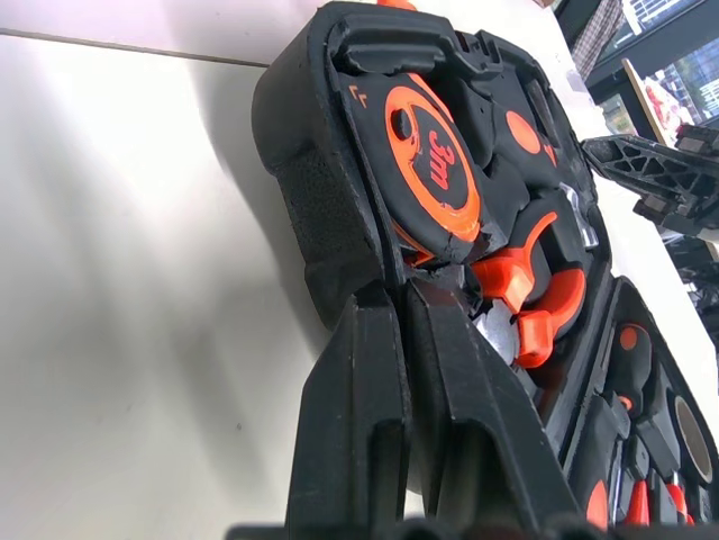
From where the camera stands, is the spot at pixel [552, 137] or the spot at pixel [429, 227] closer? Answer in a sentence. Between the spot at pixel [429, 227] and the spot at pixel [552, 137], the nearer to the camera turns out to be the spot at pixel [429, 227].
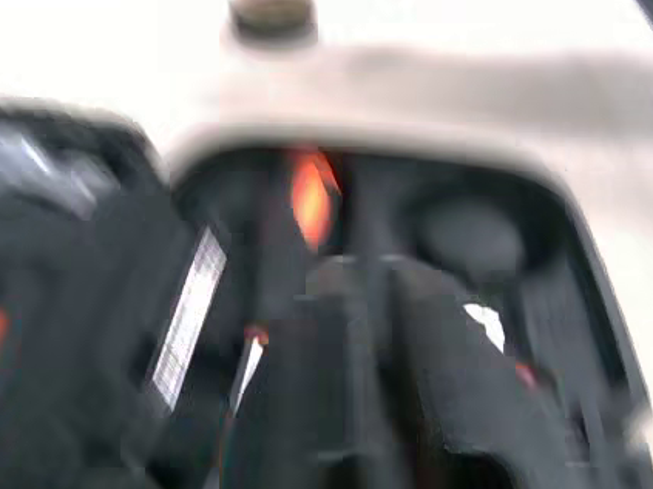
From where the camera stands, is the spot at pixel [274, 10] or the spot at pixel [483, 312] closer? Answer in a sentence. Between the spot at pixel [483, 312] and the spot at pixel [274, 10], the nearer to the camera turns out to be the spot at pixel [483, 312].
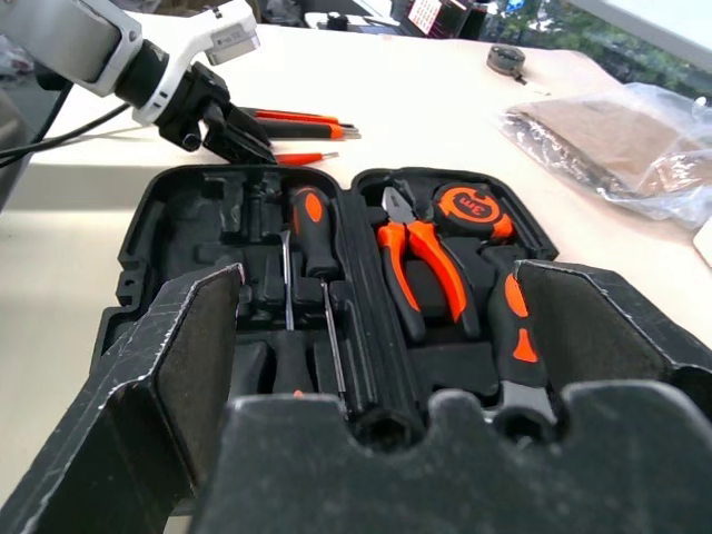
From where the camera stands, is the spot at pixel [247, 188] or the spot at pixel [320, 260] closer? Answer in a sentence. Between the spot at pixel [320, 260] and the spot at pixel [247, 188], the nearer to the camera turns out to be the spot at pixel [320, 260].
